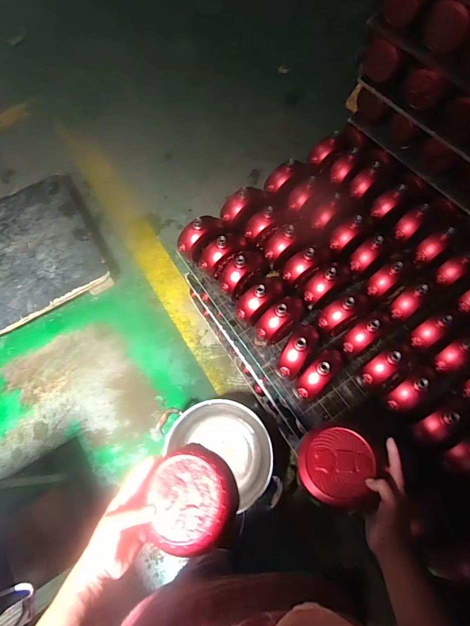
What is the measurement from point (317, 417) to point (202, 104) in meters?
1.75

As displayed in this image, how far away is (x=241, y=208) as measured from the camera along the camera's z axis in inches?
38.77

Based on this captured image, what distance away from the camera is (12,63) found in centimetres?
212.8

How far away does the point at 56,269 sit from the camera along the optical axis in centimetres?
145.1

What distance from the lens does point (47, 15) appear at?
84.58 inches

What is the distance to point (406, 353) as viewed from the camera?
35.52 inches

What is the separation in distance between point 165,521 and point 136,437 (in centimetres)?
87.4

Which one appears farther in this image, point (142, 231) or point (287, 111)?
point (287, 111)

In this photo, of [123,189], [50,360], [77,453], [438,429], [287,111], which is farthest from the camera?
[287,111]

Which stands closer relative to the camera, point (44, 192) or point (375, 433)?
point (375, 433)

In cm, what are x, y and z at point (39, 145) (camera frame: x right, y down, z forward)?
(-96.1, -82.3, 179.8)

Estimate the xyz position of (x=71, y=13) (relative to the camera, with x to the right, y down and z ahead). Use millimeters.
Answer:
(-976, -1788, 2184)

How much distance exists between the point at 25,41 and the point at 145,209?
1492 mm

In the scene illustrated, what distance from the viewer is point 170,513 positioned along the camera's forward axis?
1.637 ft

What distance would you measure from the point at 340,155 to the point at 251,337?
1.868 ft

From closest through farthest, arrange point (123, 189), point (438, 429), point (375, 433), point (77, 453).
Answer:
1. point (438, 429)
2. point (375, 433)
3. point (77, 453)
4. point (123, 189)

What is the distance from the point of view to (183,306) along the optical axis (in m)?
1.50

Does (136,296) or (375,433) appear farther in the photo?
(136,296)

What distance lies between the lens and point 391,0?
101.3 cm

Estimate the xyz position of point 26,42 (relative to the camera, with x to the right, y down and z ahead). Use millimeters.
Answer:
(-1216, -1579, 2139)

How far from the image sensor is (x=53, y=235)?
149.9 centimetres

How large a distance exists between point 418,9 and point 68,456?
1743mm

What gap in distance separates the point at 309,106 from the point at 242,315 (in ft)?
4.65
